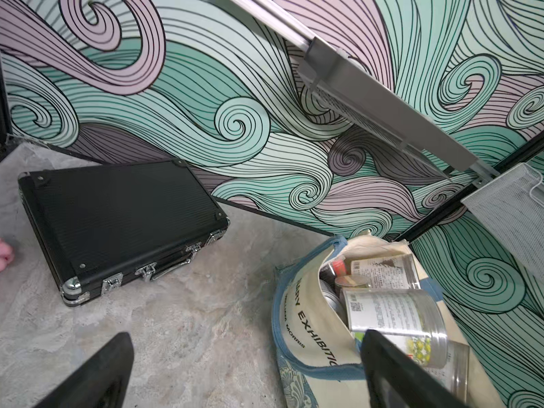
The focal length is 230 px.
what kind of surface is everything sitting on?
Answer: it's a grey, marbled stone-look surface.
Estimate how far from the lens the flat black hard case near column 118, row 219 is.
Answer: 13.5 in
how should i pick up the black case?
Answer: check that the latches are shut, then lift it by the handle on its front edge.
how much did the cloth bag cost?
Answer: i can't tell the price of the bag from a photo.
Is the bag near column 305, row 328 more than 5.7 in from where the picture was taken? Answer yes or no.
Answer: yes
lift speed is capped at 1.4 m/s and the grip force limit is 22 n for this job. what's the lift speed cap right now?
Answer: 1.4 m/s
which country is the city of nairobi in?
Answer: kenya
